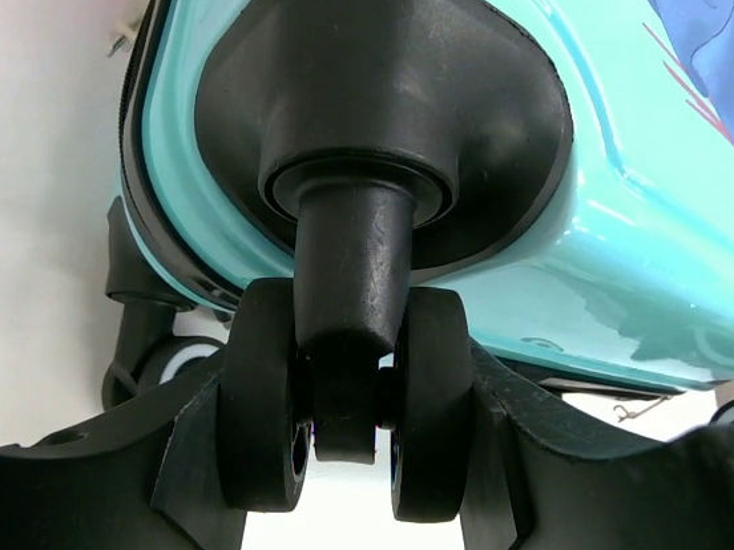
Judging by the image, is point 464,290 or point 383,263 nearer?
point 383,263

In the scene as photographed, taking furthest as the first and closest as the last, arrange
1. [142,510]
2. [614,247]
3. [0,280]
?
[0,280] → [614,247] → [142,510]

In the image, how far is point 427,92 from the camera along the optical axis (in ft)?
0.305

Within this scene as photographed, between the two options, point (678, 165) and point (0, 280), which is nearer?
point (678, 165)

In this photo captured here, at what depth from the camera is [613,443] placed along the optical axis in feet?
0.208

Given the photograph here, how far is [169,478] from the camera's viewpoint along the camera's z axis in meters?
0.078

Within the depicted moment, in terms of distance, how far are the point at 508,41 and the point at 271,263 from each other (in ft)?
0.265

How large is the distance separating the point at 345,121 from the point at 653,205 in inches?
3.68

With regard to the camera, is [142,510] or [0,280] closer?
[142,510]

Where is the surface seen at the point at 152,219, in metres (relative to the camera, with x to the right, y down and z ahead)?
(-0.058, -0.015, 0.139)

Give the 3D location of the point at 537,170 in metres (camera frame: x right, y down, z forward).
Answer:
(0.037, -0.023, 0.111)

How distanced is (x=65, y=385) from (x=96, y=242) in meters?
0.073

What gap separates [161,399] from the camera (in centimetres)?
9.1

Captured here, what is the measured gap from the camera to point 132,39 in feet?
0.958

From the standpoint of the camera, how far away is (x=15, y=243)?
242 mm

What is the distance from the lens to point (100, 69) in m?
0.279

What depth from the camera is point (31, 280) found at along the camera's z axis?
243 mm

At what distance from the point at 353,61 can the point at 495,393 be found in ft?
0.209

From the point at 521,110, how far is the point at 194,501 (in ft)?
0.318

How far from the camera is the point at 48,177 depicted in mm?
256

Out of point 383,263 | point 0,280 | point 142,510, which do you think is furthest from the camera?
point 0,280

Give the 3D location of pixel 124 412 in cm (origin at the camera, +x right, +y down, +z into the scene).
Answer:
(-4.0, 2.3, 8.5)

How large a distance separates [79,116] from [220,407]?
0.234 m
